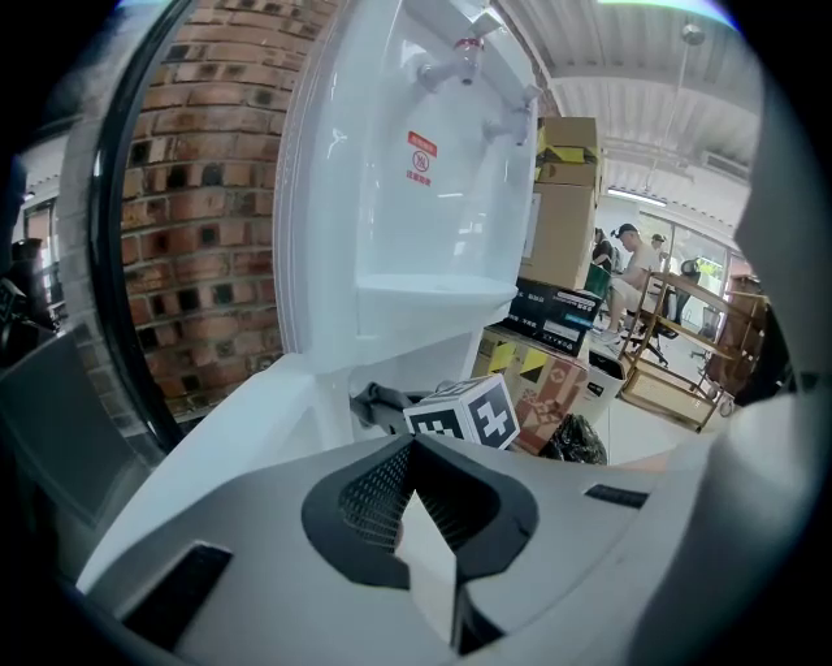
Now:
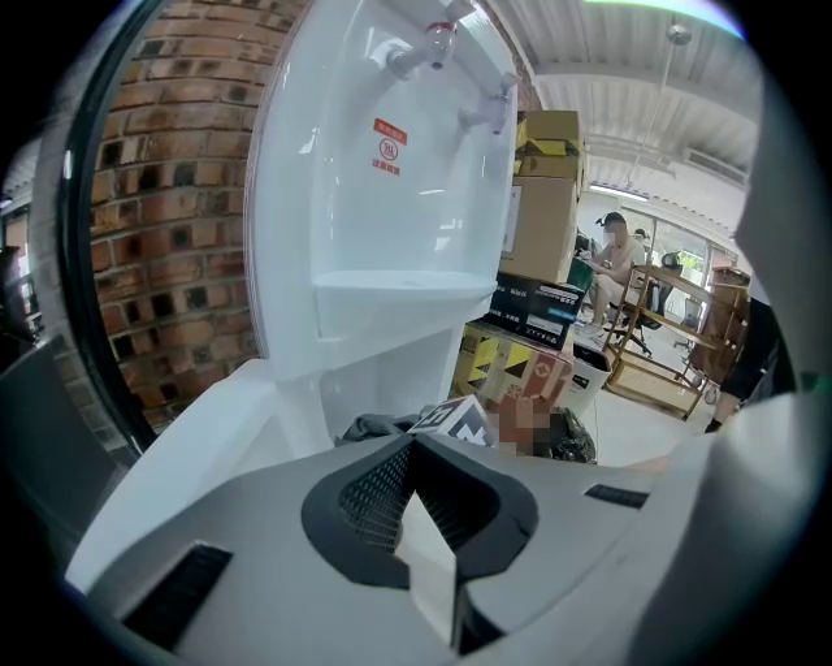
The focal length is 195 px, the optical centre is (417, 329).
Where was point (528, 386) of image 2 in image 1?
[543, 392]
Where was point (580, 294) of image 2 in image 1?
[597, 301]
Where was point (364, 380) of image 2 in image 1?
[383, 379]
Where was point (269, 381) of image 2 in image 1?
[308, 374]
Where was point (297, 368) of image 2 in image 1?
[335, 363]
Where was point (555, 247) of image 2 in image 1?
[573, 254]
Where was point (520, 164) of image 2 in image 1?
[539, 171]
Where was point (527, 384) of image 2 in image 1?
[542, 389]
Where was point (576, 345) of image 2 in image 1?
[592, 352]
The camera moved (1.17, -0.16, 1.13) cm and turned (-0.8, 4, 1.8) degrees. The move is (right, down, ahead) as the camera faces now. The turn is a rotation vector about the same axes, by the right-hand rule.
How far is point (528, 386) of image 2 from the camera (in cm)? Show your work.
In image 1: (543, 392)
Lens distortion: too large to triangulate
Depth by eye ≈ 45.0 cm
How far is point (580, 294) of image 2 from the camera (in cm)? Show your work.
In image 1: (597, 301)
Lens distortion: too large to triangulate
Depth by eye ≈ 36.2 cm
